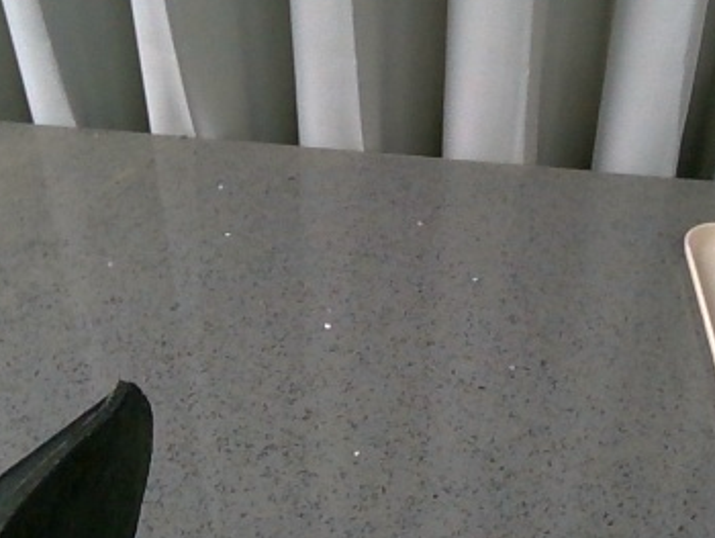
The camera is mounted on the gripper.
Quick one: pixel column 60, row 223 or pixel column 427, row 348, which is farther out from the camera?
=> That's pixel column 60, row 223.
Depth of pixel column 671, row 479 from the viewer? A rough figure will do.
=> Maybe 40 cm.
Pixel column 380, row 307 closer than pixel column 664, row 113? Answer yes or no.
=> yes
how far away is pixel column 31, row 467 from the camera in this shot
A rough figure will do.
=> Maybe 8 cm.
How far would I have to move to get from pixel column 31, row 467 to pixel column 427, row 348 in a straight line? A rough figure will do.
=> Around 41 cm, point to point.
Tell me the distance between pixel column 671, row 479 and pixel column 664, row 113. A rough figure will do.
=> Straight line: 35 cm.
What's the 3D distance pixel column 380, row 307 to pixel column 60, row 223? A rough figure will do.
=> It comes to 26 cm.
